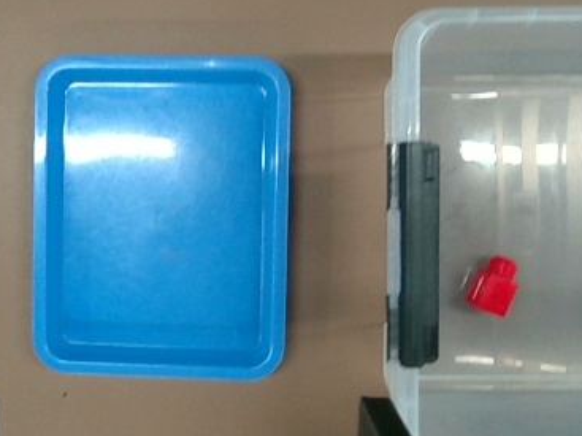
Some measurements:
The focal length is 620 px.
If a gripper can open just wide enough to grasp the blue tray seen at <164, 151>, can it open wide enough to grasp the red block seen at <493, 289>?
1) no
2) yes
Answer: 2
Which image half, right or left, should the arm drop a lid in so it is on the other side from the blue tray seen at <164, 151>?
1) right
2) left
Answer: 1
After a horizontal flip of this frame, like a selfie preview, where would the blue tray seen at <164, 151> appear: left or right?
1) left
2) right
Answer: 2
